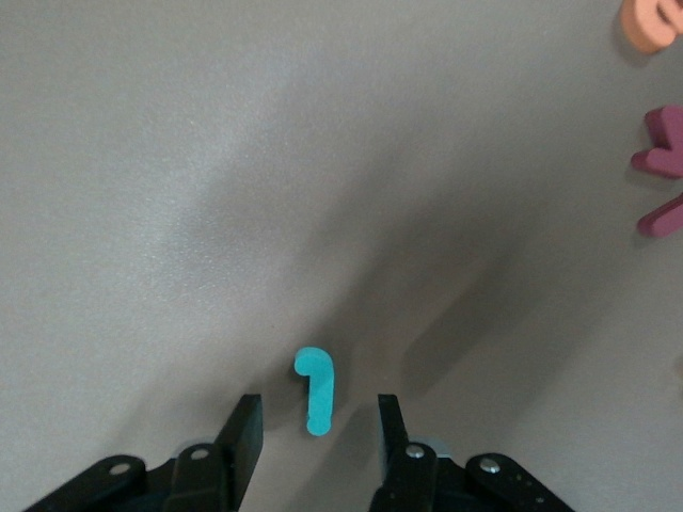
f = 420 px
Operator: Pixel <574, 224> — depth?
Robot: 16.5 cm
Operator: Camera distance of pixel <195, 225>?
Robot: 15.1 cm
Operator: Where along the depth axis is pixel <425, 336>, counting from the camera?
Robot: 16.4 cm
Operator: depth from camera for pixel <258, 65>
Robot: 14.6 cm
Operator: Depth-wise, which is further back, pixel <170, 165> or pixel <522, 399>?
Robot: Pixel <522, 399>
